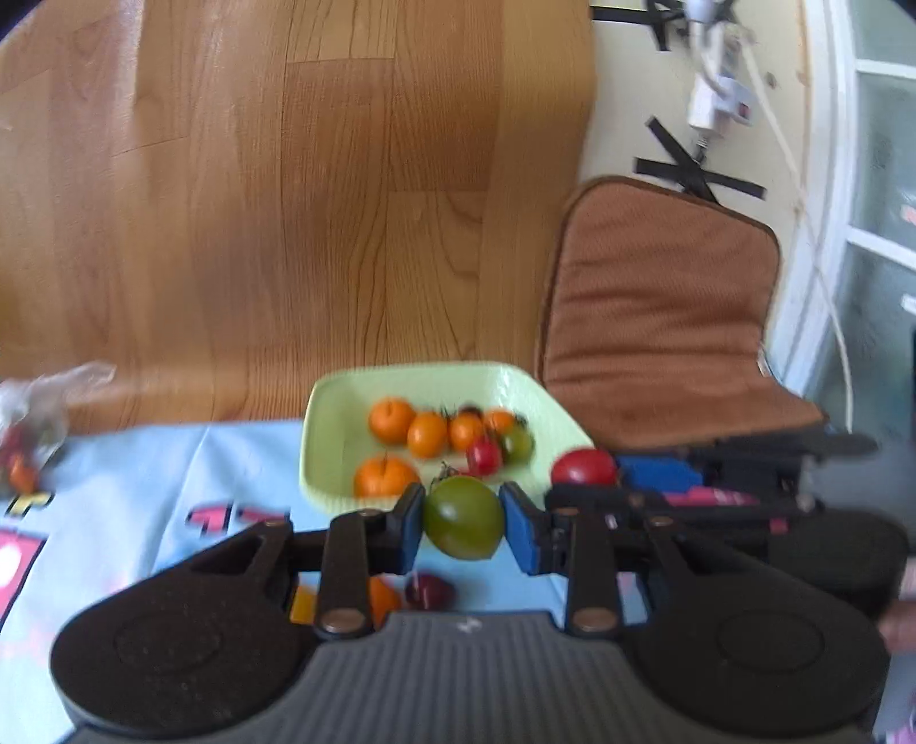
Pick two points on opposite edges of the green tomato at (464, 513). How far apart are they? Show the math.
Real size ≈ 2.9 cm
Endpoints: (453, 557), (474, 477)
Size in the image = √((474 - 453)² + (557 - 477)²) = 83 px
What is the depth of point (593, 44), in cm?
28.3
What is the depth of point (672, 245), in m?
0.412
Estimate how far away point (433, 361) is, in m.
0.433
